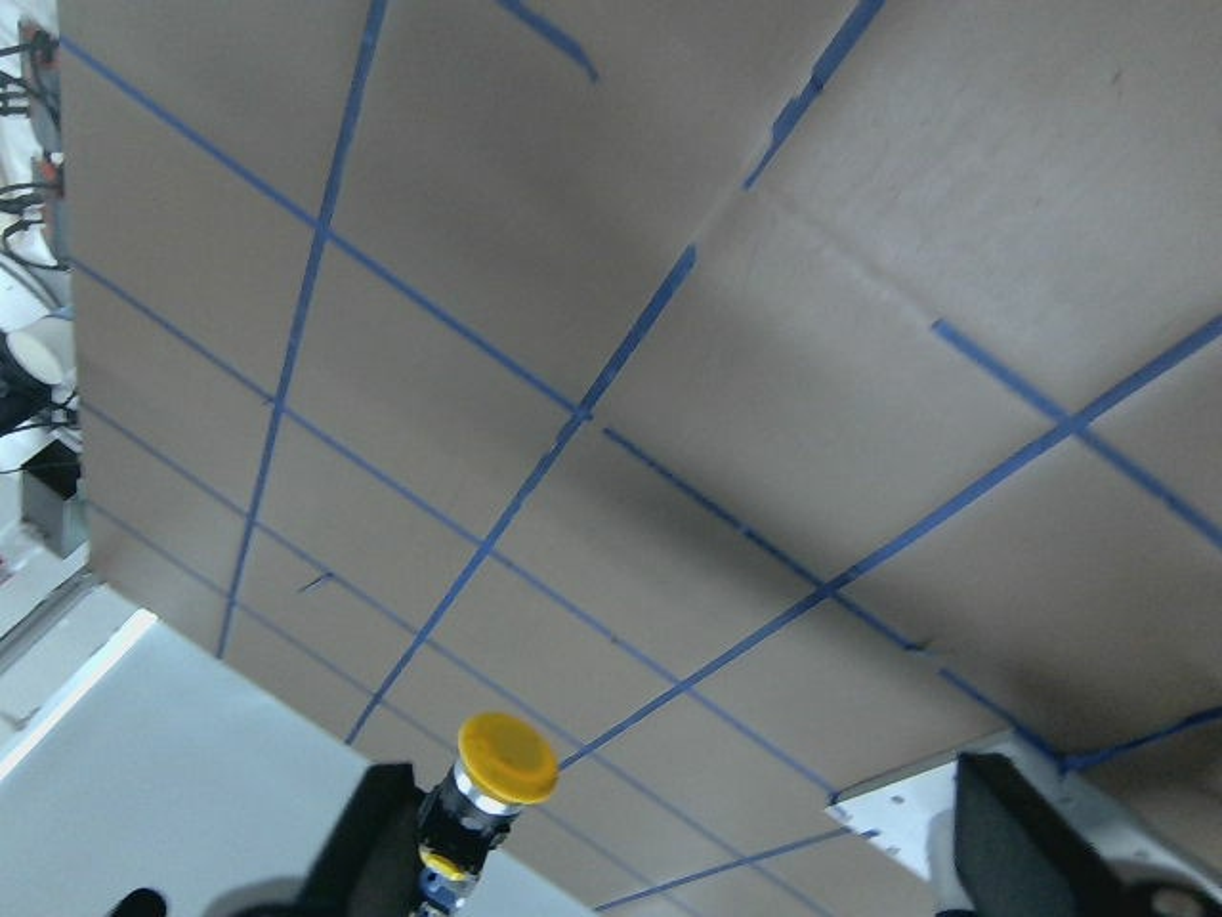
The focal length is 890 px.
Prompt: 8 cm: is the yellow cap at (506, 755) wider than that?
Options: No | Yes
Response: No

